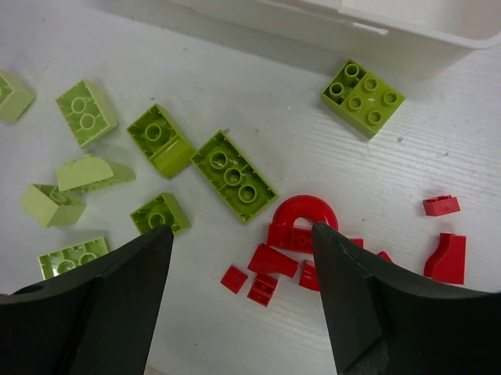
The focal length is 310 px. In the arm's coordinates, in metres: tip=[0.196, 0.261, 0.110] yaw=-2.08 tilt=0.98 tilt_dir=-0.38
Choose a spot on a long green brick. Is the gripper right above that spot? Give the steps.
Long green brick: pixel (233, 176)
Going straight down, the gripper lands at: (267, 225)
Error right in the image ≈ -0.022 m
Error up in the image ≈ 0.037 m
Image right, in the arm's axes = (cos(yaw), sin(yaw)) = (cos(-2.08), sin(-2.08)) = (-0.487, -0.873)
Image up, in the arm's axes = (-sin(yaw), cos(yaw)) = (0.873, -0.487)
Move = error right × image right + error up × image up = -0.022 × (-0.487, -0.873) + 0.037 × (0.873, -0.487) = (0.043, 0.001) m
Goal = tip + move = (0.196, 0.261) + (0.043, 0.001) = (0.239, 0.262) m
Length of the move = √(0.043² + 0.001²) = 0.043 m
Lined up (within 0.02 m)? 0.043 ≥ 0.02, so no
